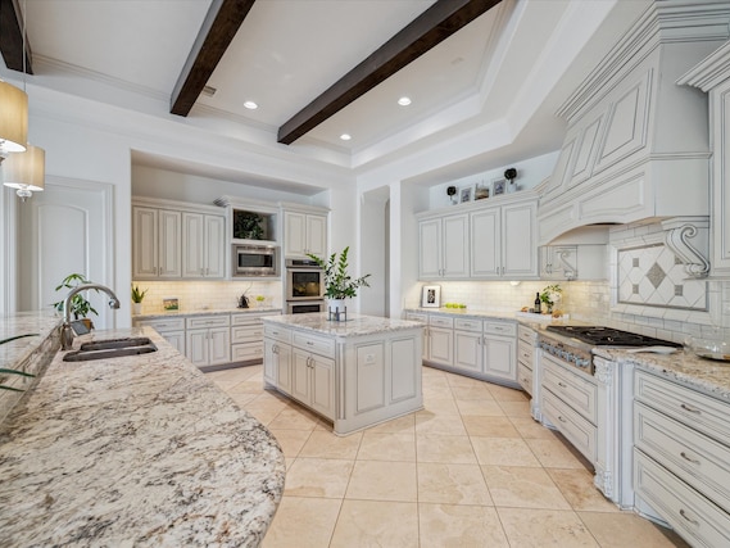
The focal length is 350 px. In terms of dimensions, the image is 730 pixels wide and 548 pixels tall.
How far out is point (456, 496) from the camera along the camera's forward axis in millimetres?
2137

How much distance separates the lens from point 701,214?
188 centimetres

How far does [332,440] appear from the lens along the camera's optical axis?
9.39 ft

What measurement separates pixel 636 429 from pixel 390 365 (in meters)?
1.81

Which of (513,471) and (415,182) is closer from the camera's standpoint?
(513,471)

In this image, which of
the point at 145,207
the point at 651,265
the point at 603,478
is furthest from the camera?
the point at 145,207

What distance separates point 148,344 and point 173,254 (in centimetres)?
286

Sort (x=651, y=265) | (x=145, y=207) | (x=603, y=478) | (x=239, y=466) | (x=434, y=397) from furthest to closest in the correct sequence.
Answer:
(x=145, y=207) > (x=434, y=397) > (x=651, y=265) > (x=603, y=478) > (x=239, y=466)

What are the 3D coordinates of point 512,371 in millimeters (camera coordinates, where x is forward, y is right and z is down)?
(4037, 1721, 1134)

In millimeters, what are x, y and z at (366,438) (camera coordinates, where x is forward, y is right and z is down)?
(2890, 16, 1346)

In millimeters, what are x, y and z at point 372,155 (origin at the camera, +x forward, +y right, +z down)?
(5281, 126, -1766)

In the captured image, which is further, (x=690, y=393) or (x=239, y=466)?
(x=690, y=393)

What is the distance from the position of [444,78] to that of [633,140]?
2.03m

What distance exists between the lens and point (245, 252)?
212 inches

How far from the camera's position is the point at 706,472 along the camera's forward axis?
153cm

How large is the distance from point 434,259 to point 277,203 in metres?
2.59

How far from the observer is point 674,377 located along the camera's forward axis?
1.69m

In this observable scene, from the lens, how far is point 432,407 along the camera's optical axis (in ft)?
11.7

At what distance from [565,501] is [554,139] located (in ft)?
11.4

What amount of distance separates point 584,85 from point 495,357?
2.91 m

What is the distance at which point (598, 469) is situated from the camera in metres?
2.15

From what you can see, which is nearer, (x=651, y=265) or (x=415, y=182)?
(x=651, y=265)

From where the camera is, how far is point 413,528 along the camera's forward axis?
6.17 feet
